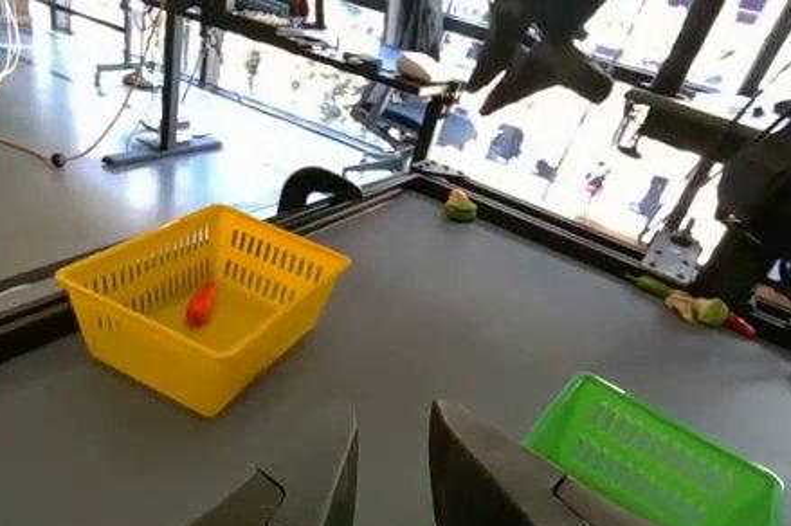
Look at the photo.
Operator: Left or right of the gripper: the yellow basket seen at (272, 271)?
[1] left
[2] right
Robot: 1
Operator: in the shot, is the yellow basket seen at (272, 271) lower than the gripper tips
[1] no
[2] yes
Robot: 1
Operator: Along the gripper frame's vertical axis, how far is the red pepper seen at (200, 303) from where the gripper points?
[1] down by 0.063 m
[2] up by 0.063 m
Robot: 1
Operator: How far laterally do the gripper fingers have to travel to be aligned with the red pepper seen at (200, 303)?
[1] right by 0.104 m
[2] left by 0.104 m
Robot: 2
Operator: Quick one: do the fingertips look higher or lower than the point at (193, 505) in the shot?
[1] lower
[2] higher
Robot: 2
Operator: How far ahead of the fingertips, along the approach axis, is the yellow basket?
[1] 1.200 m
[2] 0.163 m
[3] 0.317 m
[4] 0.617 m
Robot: 3
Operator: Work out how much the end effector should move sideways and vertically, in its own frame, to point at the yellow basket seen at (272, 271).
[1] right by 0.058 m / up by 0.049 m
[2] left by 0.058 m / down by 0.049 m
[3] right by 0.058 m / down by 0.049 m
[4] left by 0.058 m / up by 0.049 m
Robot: 2
